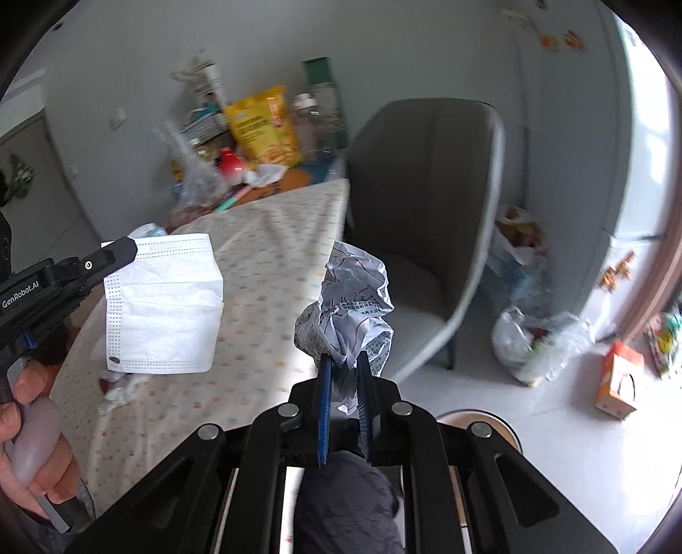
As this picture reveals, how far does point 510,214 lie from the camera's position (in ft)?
2.921

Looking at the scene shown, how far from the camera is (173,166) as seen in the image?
730mm

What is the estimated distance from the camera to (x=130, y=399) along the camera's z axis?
249 millimetres

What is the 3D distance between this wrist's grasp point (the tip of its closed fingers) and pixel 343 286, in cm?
3.9

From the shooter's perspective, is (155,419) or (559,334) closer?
(155,419)

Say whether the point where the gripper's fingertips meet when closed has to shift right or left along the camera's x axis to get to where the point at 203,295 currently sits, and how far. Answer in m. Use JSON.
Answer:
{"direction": "left", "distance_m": 0.109}

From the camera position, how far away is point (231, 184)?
72.2cm

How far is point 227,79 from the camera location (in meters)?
0.701

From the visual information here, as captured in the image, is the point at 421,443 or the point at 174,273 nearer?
the point at 421,443

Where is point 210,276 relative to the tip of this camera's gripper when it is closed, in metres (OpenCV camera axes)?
(-0.103, -0.048, 0.057)

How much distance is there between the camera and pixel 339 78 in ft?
2.287

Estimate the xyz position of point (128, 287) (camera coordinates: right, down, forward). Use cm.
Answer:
(-14.7, -0.3, 13.6)

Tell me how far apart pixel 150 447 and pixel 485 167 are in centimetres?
65.5

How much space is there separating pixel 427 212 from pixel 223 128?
78.4 cm

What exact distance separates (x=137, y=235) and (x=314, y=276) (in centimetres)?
58.6

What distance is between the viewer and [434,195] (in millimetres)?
595

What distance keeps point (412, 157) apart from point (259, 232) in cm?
43.3

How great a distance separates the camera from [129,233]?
1.281 m

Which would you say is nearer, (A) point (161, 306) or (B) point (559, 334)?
(A) point (161, 306)

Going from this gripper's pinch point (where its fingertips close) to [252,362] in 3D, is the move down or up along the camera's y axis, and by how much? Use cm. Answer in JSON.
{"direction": "down", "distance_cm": 3.7}

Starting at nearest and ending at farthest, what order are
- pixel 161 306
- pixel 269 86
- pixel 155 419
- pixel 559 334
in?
pixel 161 306 → pixel 155 419 → pixel 559 334 → pixel 269 86

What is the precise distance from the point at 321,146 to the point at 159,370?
2.539 ft

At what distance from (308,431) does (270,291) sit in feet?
0.906

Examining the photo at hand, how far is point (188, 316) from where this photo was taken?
7.03 inches

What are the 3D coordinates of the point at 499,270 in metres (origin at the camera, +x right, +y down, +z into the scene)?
(0.607, -0.083, 0.871)

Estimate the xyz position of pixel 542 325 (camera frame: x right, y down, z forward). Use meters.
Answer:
(0.743, 0.124, 0.753)

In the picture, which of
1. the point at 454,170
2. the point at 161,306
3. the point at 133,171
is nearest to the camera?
the point at 161,306
